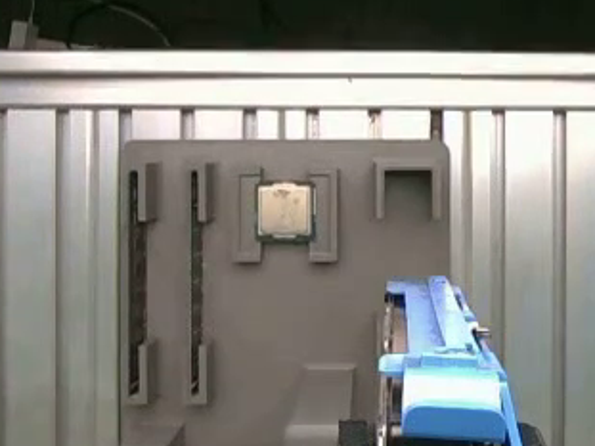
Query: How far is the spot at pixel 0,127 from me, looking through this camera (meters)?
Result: Roughly 0.511 m.
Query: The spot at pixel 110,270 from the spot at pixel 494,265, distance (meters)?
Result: Roughly 0.248 m.
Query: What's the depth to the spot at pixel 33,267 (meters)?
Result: Roughly 0.514 m.
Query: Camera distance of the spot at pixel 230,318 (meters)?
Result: Roughly 0.491 m.
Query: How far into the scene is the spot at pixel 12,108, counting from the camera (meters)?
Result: Roughly 0.509 m.
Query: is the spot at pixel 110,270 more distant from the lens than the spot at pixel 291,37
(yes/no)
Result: No.
